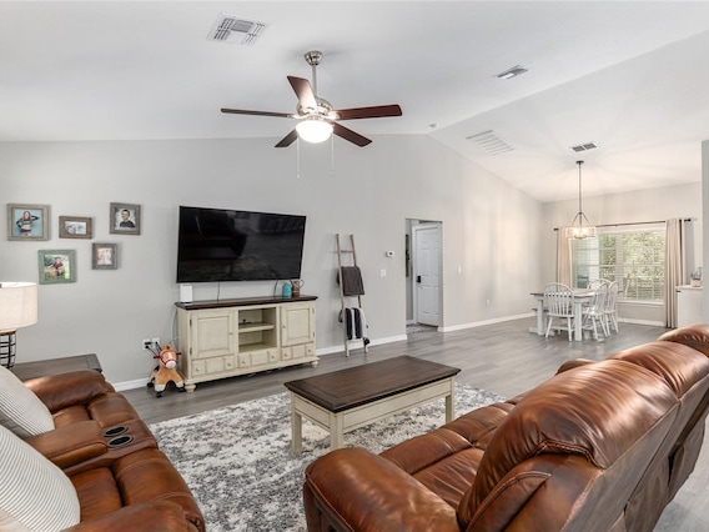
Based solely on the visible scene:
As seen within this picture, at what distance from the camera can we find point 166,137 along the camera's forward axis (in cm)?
440

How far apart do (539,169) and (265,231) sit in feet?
17.2

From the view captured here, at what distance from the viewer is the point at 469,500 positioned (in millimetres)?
1142

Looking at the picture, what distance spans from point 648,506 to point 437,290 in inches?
236

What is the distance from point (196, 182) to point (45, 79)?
2.03 metres

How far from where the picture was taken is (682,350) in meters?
1.59

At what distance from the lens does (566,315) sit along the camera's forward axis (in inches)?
254

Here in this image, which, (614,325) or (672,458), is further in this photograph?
(614,325)

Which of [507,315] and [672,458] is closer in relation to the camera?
[672,458]

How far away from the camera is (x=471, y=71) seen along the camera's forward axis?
397 centimetres

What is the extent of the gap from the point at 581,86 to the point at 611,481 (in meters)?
4.83

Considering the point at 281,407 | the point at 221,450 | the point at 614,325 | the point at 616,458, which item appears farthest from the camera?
the point at 614,325

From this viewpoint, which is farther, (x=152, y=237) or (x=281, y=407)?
(x=152, y=237)

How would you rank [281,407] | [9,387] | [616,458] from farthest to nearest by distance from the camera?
[281,407] > [9,387] > [616,458]

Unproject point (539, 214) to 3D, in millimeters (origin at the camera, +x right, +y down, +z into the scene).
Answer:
(4152, -1160, 9512)

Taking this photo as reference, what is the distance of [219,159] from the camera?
15.8ft

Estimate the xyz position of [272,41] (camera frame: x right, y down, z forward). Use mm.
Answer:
(-535, -1467, 2785)

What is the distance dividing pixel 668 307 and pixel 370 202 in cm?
576

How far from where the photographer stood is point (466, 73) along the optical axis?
13.1ft

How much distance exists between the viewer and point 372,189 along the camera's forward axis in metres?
6.20

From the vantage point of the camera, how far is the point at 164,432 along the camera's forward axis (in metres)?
3.17

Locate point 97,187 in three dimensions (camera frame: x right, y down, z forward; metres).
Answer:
(-2.46, -0.75, 4.08)

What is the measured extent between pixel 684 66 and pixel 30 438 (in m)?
5.89
